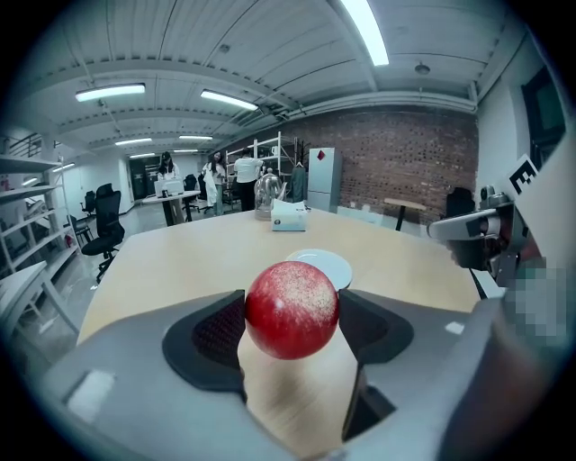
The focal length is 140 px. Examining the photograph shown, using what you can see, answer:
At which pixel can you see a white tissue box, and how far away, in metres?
(289, 216), 0.487 metres

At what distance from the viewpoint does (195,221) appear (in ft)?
1.888

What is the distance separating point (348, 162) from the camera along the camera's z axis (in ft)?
8.447

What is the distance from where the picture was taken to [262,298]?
0.258 ft

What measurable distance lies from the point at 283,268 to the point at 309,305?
0.031 metres

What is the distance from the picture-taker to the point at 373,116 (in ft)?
6.418

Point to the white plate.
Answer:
(319, 266)

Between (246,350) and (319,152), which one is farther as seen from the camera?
(319,152)

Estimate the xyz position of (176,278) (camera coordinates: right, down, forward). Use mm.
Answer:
(-251, 115, 238)

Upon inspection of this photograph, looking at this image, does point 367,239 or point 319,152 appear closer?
point 367,239

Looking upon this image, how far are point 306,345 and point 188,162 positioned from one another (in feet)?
22.591

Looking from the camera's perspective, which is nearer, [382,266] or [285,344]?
[285,344]

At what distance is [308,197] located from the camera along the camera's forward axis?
9.076 ft

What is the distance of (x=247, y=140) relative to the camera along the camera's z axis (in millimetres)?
4382

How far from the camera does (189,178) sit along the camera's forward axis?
3.501 m

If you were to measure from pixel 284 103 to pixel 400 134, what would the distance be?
2497 millimetres

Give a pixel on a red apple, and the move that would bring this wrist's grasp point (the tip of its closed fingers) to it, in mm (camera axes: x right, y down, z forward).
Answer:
[292, 310], offset (-7, -5, -38)

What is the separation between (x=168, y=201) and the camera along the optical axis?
5.827 ft

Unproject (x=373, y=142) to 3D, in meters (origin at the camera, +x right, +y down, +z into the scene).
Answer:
(1.596, -1.635, 2.151)

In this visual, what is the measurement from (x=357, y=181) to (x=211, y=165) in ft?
9.958
